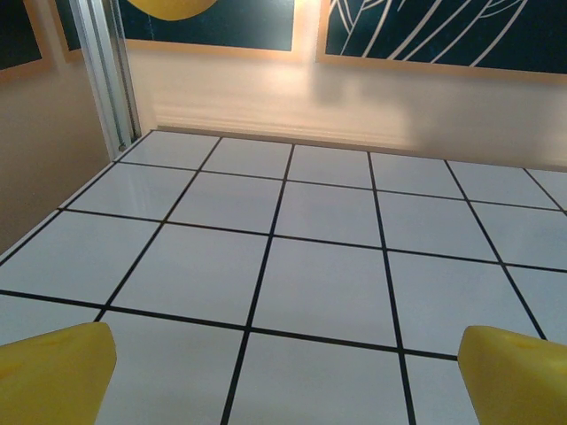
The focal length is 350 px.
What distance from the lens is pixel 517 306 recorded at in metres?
0.26

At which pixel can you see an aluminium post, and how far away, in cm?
[106, 71], 44.5 cm

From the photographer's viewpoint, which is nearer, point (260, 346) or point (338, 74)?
point (260, 346)

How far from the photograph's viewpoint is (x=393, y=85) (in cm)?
43.6

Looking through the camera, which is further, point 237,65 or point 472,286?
point 237,65

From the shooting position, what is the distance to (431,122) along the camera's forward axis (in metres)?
0.45

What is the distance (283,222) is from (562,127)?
382mm

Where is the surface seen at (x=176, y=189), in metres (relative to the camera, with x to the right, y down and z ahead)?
(-0.110, -0.027, 0.367)

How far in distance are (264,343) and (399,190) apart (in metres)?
0.24

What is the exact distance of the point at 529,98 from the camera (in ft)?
1.39

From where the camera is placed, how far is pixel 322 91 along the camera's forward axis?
45.1 centimetres

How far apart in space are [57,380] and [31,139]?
1.197 ft

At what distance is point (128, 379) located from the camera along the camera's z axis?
7.83 inches

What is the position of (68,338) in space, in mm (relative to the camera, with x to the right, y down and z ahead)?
(-49, 29, 80)

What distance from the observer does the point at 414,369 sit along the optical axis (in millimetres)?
212

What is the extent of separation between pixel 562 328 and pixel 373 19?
35.5cm

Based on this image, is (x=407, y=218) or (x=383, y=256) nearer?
(x=383, y=256)

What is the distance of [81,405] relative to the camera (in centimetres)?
8.1
